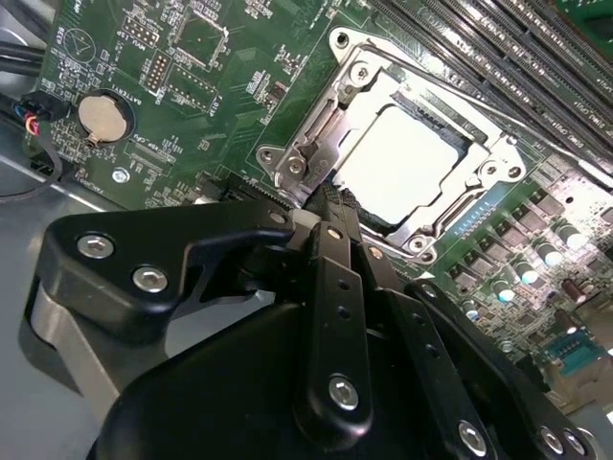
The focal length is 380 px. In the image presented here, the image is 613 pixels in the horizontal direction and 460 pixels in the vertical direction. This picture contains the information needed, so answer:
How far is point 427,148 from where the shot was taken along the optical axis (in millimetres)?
154

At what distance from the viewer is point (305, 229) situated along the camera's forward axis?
0.124 metres

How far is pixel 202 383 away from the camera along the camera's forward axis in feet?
0.199

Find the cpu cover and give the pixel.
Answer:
(479, 158)

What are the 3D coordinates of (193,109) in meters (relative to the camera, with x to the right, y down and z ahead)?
(-0.046, -0.050, 0.159)

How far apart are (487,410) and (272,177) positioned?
119mm

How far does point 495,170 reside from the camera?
15.9cm

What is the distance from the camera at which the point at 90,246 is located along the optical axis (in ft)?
0.230

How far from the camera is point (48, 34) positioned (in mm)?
158

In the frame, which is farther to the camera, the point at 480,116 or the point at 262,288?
the point at 480,116

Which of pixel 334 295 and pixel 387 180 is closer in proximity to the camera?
pixel 334 295

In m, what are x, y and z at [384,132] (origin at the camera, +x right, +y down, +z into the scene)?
(0.032, -0.038, 0.152)

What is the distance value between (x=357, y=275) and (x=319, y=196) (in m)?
0.063

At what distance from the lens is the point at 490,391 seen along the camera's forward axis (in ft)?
0.303

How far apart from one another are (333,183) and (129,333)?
0.374 ft

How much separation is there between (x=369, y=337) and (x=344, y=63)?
0.338 ft

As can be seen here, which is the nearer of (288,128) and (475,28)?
(475,28)

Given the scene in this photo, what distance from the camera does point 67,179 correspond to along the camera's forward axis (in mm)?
173
